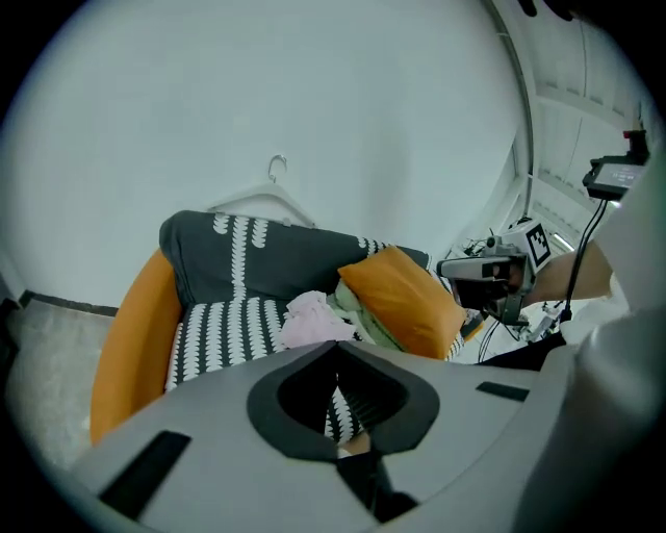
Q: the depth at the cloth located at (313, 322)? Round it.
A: approx. 19 inches
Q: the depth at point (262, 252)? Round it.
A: approx. 20 inches
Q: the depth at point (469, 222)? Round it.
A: approx. 46 inches
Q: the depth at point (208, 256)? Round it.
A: approx. 16 inches
